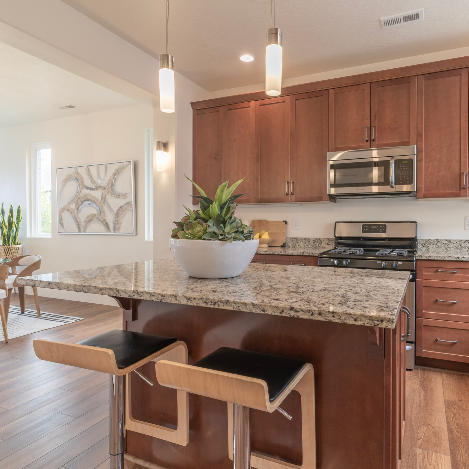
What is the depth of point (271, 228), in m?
3.727
